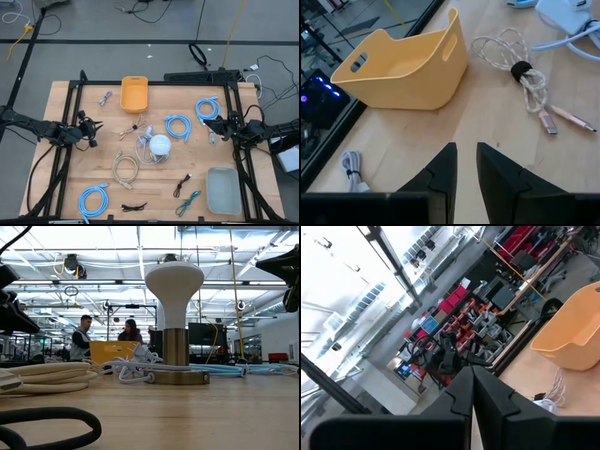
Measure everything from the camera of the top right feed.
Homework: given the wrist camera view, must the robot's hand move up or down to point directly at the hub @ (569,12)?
Up
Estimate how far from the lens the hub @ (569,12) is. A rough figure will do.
23 cm
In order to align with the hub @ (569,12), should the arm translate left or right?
Right
